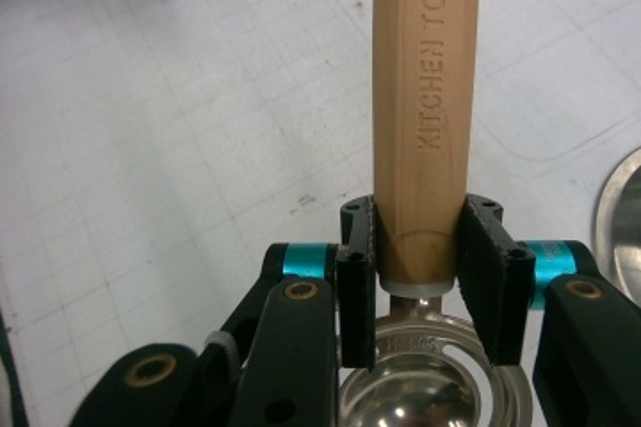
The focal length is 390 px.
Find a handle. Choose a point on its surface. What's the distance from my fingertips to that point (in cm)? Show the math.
Where the fingertips would meet: pixel (407, 235), depth ≈ 11.2 cm
Handle: pixel (424, 134), depth ≈ 9.0 cm
Forward = object depth - fingertip depth = 9.0 - 11.2 = -2.2 cm
Right of the fingertips ≈ 0.2 cm
Down from the fingertips ≈ -2.5 cm
Distance = sqrt(forward^2 + right^2 + down^2) = sqrt((-2.2)^2 + 0.2^2 + (-2.5)^2) = 3.3 cm
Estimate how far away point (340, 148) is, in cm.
22.6
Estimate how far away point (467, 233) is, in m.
0.097
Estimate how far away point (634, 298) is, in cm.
19.0
